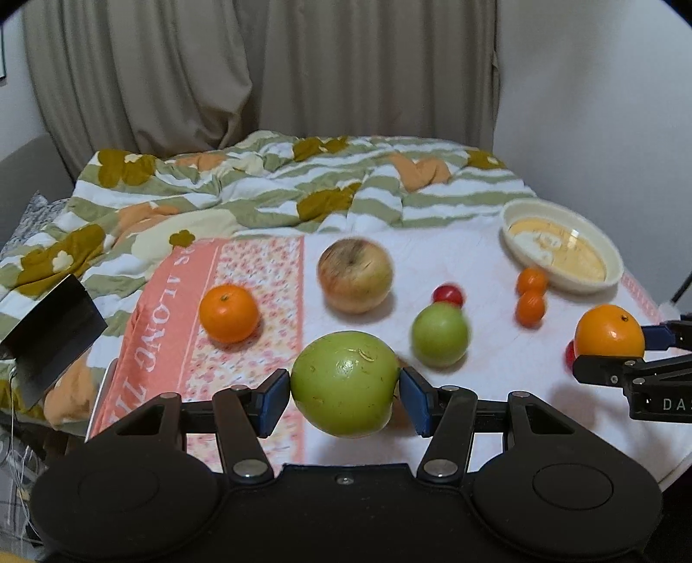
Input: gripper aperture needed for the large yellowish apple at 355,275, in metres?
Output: around 0.070 m
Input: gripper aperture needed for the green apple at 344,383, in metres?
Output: around 0.047 m
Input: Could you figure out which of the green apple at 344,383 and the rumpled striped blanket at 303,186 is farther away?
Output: the rumpled striped blanket
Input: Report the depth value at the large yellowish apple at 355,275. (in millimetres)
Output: around 282 mm
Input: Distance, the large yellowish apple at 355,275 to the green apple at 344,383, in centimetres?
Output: around 16.3 cm
